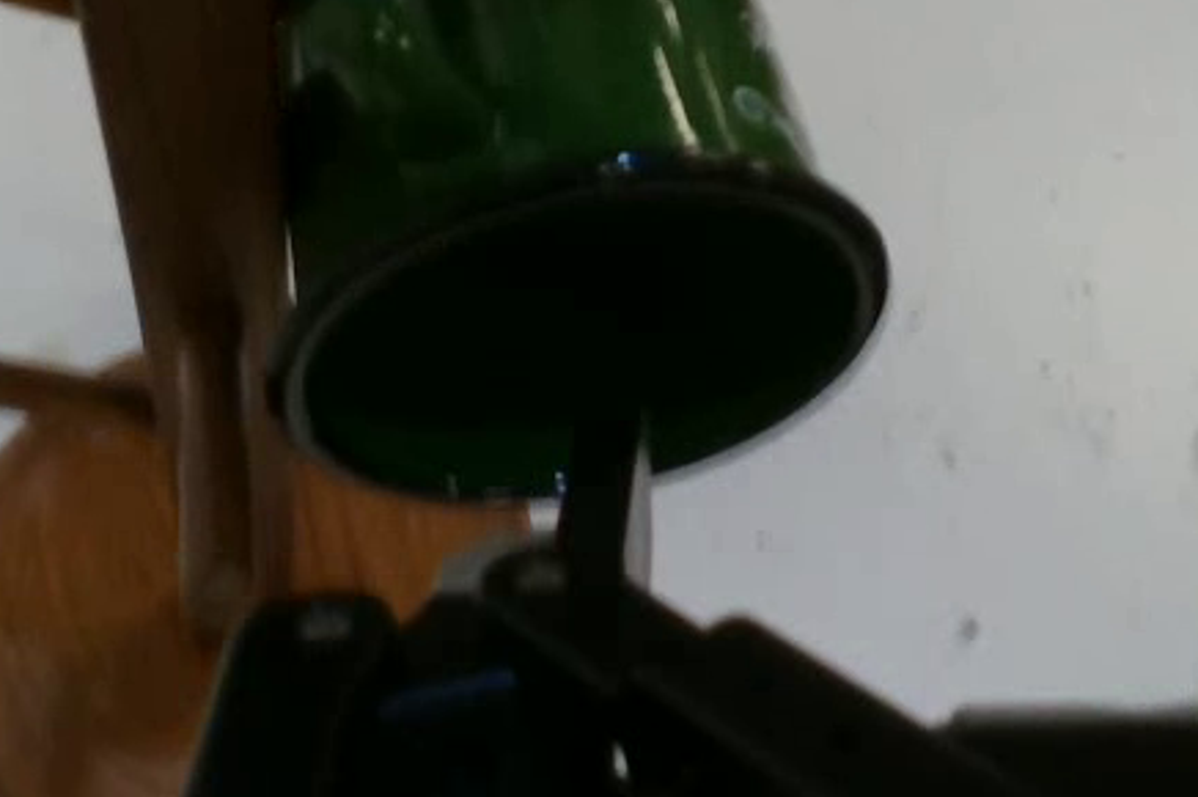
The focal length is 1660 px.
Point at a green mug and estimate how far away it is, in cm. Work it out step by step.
Position in the image: (556, 204)
Edge pixels: (286, 148), (806, 154)
Span in the image = √((806 − 286)² + (154 − 148)²) = 520 px
Real span ≈ 7.0 cm
Depth = focal length × real span ÷ span in the image = 1660 × 7.0 ÷ 520 = 22.3 cm
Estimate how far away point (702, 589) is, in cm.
46.2
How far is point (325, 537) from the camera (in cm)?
44.2
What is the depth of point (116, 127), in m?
0.206
